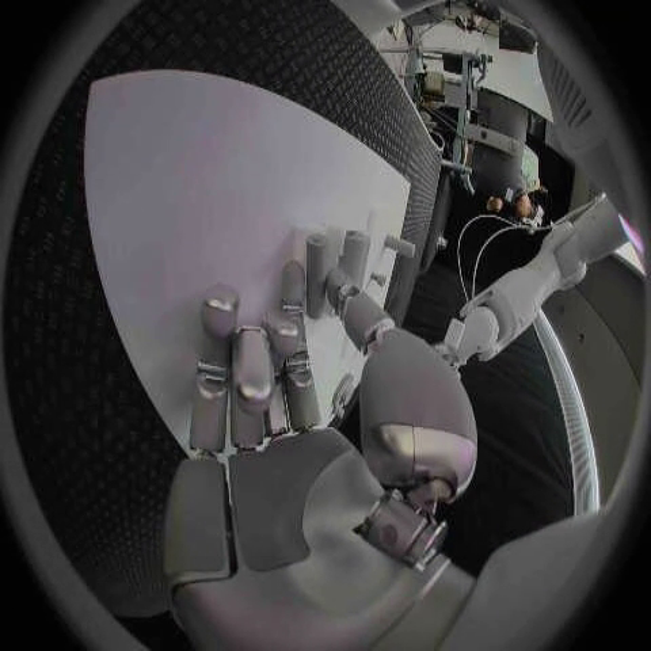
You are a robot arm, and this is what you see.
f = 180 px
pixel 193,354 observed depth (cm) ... 9
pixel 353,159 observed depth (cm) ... 14
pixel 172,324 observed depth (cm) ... 8
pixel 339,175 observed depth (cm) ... 13
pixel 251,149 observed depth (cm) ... 8
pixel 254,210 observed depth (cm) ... 9
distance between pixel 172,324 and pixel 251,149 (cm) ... 8
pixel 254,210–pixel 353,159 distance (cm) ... 10
